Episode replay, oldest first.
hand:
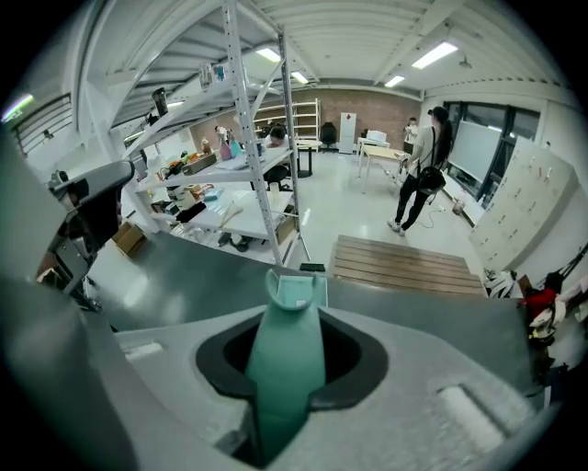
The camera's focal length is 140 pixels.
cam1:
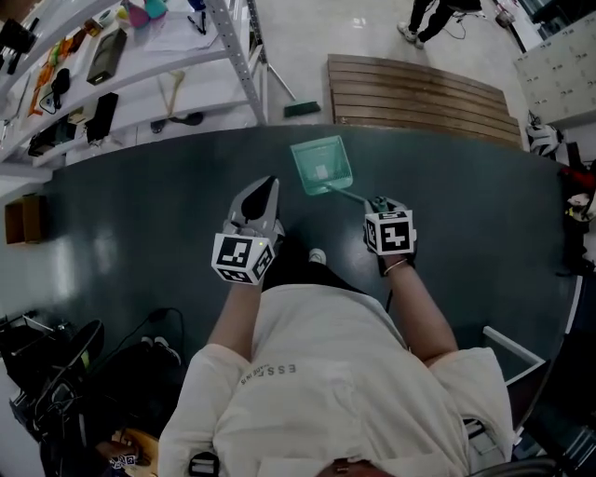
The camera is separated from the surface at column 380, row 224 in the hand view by 1.79 metres.
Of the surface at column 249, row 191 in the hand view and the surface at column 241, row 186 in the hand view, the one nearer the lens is the surface at column 249, row 191 in the hand view.
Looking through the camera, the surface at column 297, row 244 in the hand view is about 1.64 metres away.
